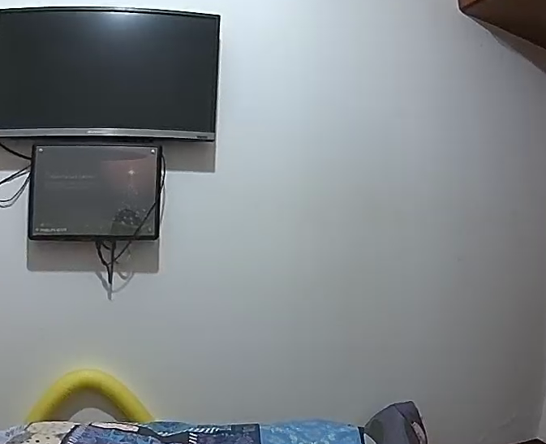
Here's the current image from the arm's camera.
The TV at pixel (103,75) sits 1.42 m from the camera.
The point at (194,411) sits 1.54 m from the camera.
The point at (228,291) sits 1.59 m from the camera.
The point at (67,410) sits 1.38 m from the camera.
The point at (324,352) sits 1.70 m from the camera.
The point at (142,250) sits 1.51 m from the camera.
